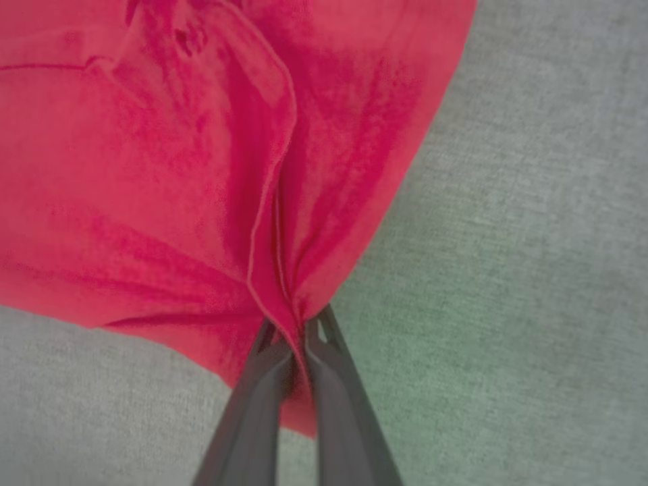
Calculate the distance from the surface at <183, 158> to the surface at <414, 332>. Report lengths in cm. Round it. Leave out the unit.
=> 10
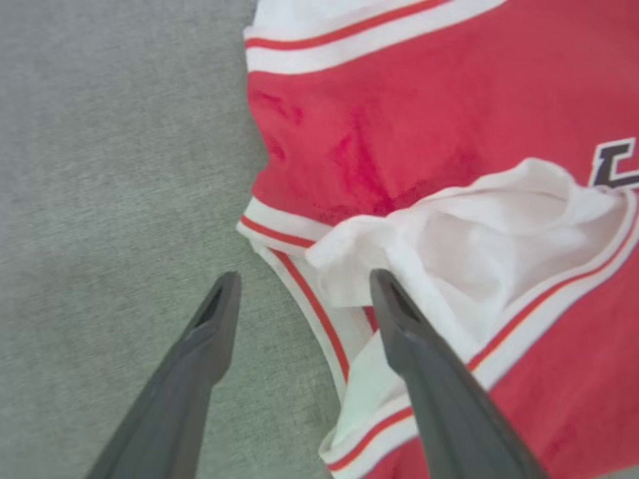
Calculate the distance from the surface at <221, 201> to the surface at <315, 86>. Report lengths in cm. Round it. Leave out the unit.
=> 7
